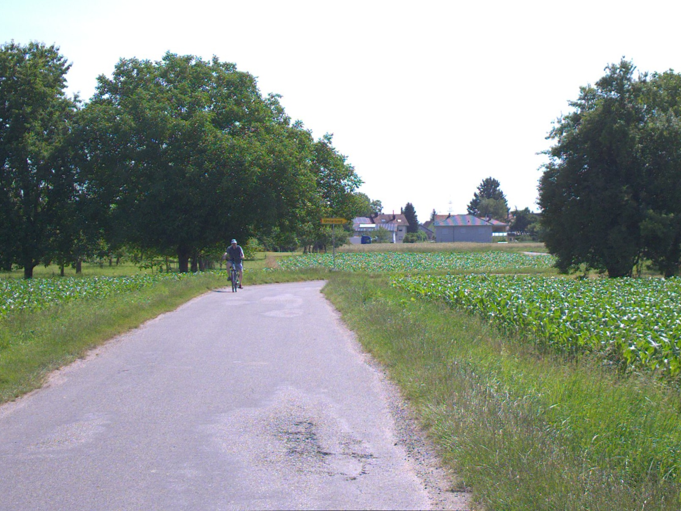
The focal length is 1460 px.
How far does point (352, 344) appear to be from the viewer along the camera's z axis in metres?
20.6

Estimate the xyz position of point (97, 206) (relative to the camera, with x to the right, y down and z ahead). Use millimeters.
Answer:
(-13243, -2638, 79407)

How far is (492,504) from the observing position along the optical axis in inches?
313

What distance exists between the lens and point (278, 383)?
1501 cm

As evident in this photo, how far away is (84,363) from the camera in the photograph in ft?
59.1

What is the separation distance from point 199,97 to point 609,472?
239 feet

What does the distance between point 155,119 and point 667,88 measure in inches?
1067

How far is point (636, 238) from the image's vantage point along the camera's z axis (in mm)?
64252

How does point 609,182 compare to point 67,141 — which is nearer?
point 609,182

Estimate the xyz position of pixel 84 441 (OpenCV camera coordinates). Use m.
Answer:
(-1.90, 1.37, 10.85)

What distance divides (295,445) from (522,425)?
176 centimetres

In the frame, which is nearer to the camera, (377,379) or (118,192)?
(377,379)

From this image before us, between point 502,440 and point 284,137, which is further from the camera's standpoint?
point 284,137

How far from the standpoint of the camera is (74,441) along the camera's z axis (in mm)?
10883

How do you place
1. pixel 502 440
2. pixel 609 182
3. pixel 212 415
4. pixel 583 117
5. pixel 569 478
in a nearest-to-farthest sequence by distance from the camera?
pixel 569 478
pixel 502 440
pixel 212 415
pixel 609 182
pixel 583 117

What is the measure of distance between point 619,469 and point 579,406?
2.80 metres

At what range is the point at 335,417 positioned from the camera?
12190mm

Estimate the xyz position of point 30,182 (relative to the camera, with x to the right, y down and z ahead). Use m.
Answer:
(-16.92, -3.97, 79.71)

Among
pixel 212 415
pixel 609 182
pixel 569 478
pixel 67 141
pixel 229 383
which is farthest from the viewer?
pixel 67 141

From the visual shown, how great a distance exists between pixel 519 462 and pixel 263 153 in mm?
68784

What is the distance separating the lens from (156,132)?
77112mm

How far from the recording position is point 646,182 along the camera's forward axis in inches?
2593

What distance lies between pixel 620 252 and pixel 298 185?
19038 mm
